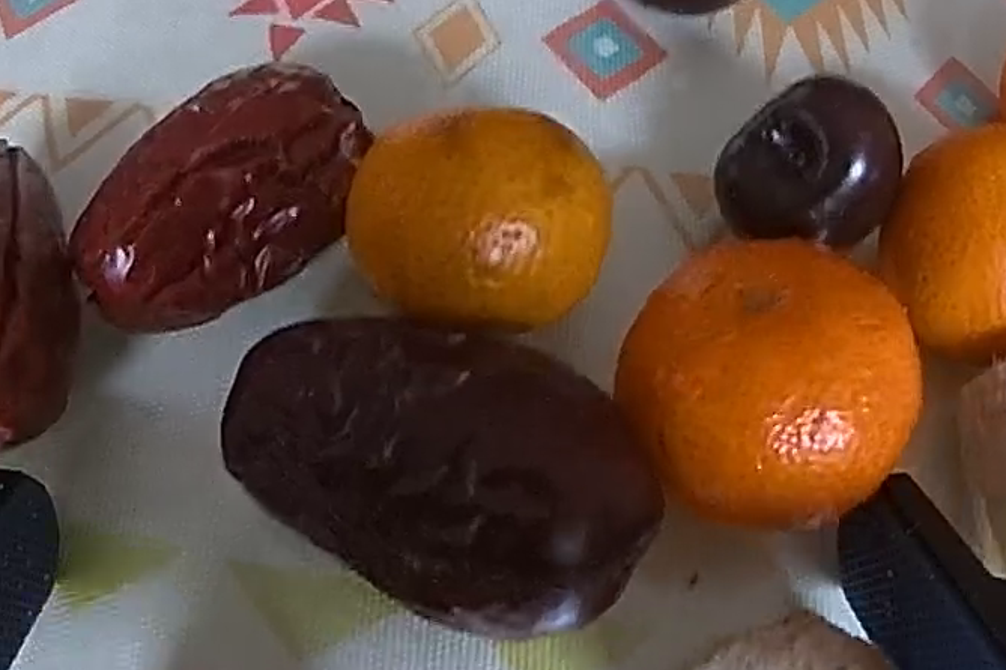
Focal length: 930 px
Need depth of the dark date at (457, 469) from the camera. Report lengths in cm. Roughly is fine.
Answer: The camera is 9 cm from the dark date at (457, 469).
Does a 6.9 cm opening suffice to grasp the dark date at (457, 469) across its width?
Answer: Yep.
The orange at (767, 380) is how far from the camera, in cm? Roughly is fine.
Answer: Looks like 9 cm.
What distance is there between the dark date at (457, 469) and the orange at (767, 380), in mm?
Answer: That's roughly 34 mm.
